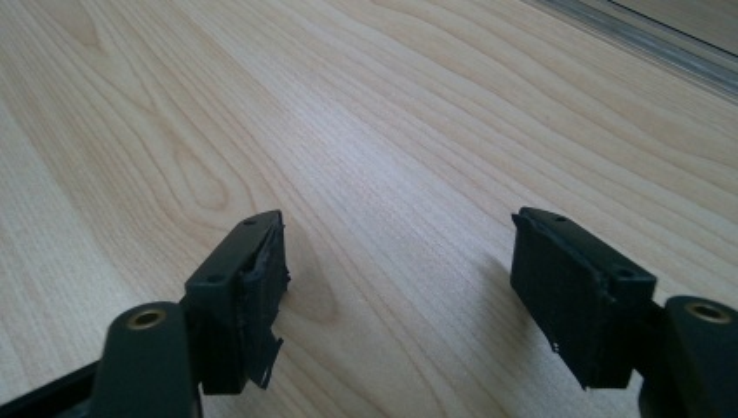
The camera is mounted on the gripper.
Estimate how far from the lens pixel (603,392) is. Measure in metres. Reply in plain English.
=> The distance from the camera to pixel (603,392) is 0.090 m.
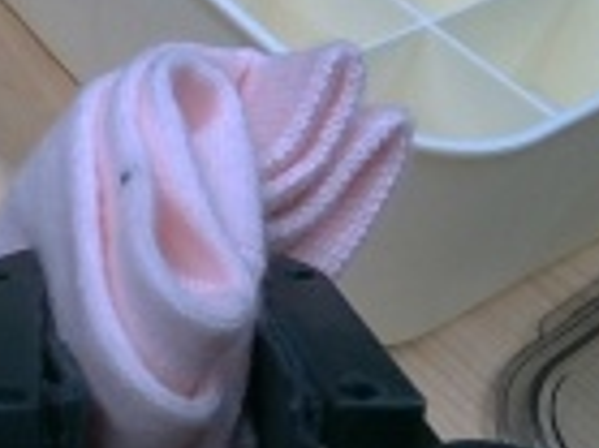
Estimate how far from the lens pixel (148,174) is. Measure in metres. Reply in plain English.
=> The distance from the camera to pixel (148,174) is 0.090 m.
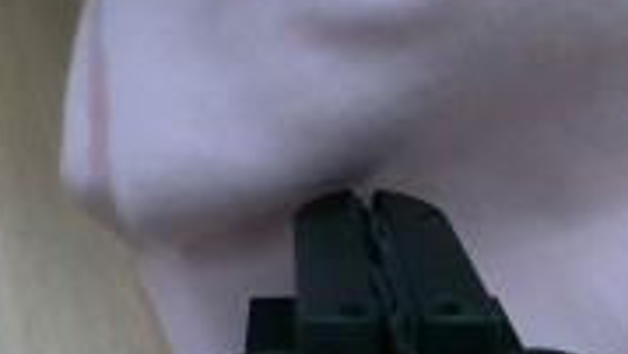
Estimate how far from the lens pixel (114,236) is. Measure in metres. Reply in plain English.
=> The distance from the camera to pixel (114,236) is 0.119 m.
